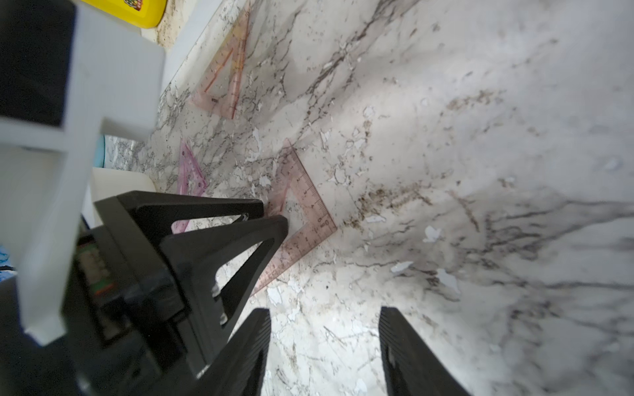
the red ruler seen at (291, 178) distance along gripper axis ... 8 cm
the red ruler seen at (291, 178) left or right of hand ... Left
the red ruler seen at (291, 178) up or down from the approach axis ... Up
